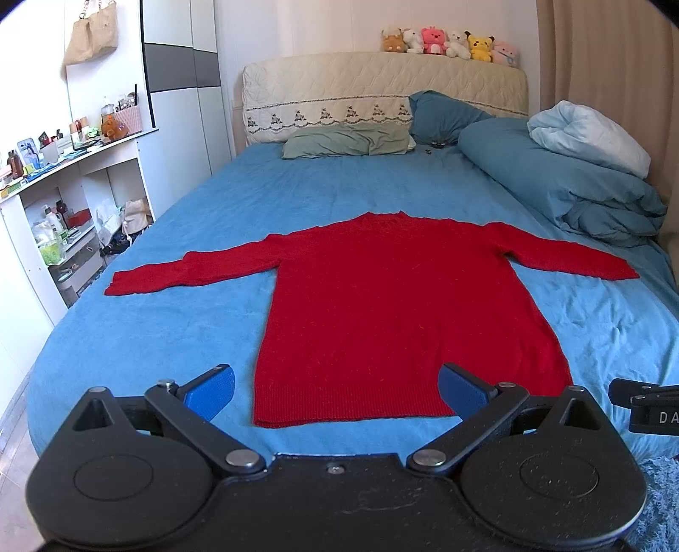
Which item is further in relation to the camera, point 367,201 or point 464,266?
point 367,201

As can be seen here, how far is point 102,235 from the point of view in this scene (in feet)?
3.626

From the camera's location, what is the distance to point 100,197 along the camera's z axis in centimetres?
110.0

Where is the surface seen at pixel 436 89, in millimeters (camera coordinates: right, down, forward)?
(604, -1249, 1516)

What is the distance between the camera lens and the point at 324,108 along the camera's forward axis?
1.635 m

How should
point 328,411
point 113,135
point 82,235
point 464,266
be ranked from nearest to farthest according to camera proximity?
point 328,411, point 464,266, point 113,135, point 82,235

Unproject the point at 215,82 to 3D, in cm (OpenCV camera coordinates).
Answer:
(-75.8, -136.6, 154.6)

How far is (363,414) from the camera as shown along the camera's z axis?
1.012ft

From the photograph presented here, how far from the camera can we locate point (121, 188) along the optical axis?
116.7 cm

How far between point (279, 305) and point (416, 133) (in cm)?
156.8

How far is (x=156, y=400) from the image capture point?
0.271 ft

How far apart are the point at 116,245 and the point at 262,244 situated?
95.5 cm

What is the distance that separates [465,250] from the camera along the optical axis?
0.616 meters

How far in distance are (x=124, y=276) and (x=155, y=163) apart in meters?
0.780

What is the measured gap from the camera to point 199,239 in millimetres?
733

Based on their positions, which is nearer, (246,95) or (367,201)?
(367,201)

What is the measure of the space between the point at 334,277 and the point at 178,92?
54.62 inches

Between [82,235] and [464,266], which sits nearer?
[464,266]

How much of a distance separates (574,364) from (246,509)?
1.581ft

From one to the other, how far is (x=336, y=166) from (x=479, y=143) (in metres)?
0.619

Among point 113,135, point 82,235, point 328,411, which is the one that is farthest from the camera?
point 82,235

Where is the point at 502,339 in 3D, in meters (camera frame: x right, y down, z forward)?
(0.231, 0.056, 0.393)

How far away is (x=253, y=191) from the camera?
3.374ft
